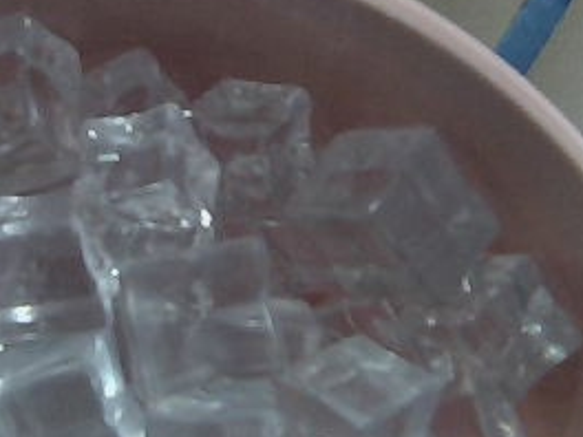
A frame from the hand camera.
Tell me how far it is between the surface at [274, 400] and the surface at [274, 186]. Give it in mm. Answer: 36 mm.
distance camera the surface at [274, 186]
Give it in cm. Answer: 17.3 cm.
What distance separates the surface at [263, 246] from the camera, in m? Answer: 0.172 m.
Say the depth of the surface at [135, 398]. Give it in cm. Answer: 16.9 cm.
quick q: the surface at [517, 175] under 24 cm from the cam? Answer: Yes.
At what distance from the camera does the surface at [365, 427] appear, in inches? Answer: 6.8 in.
